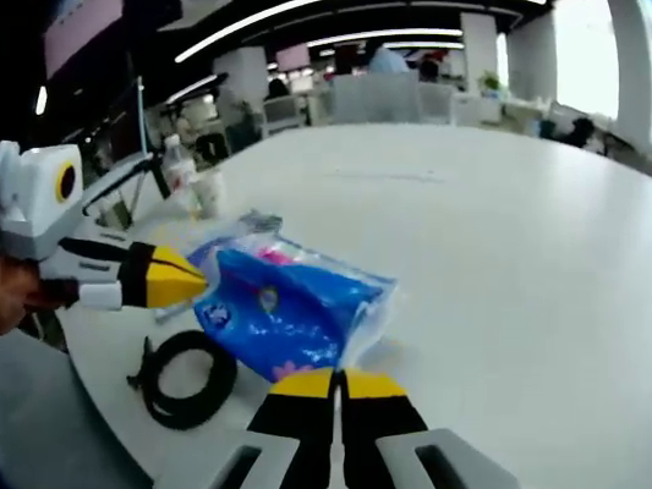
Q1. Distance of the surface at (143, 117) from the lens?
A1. The surface at (143, 117) sits about 0.523m away.

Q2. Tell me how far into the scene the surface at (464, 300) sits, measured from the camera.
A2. Approximately 0.224m.

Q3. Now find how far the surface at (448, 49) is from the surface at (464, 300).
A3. It's about 6.274m.

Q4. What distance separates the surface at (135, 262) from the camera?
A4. Approximately 0.145m.

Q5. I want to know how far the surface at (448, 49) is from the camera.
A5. Close to 3.989m.

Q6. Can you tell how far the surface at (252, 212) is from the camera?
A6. The camera is 0.410m from the surface at (252, 212).

